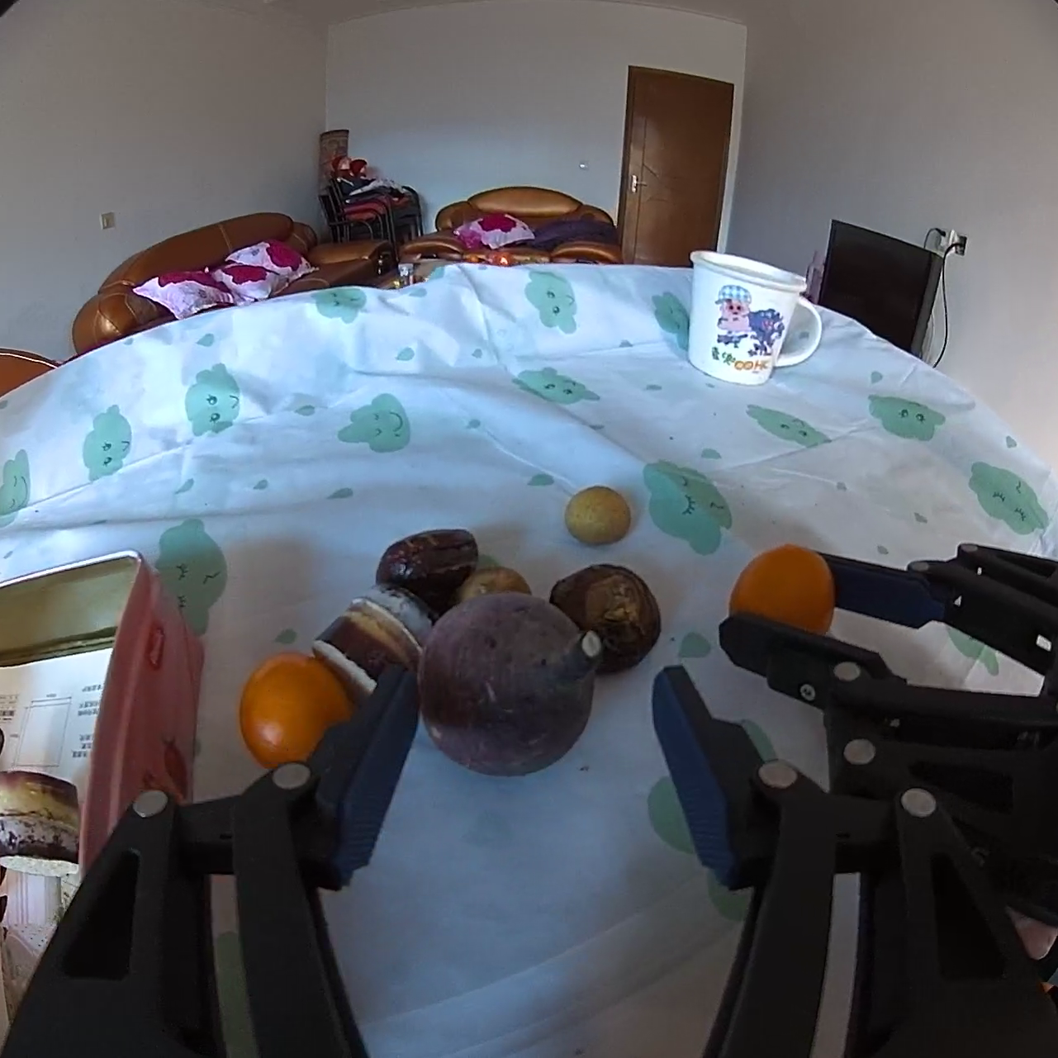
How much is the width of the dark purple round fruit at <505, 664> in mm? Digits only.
44
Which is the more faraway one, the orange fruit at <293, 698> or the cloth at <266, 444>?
cloth
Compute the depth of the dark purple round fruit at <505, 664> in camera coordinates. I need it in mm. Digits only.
117
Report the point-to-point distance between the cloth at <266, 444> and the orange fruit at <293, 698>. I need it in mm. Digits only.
211
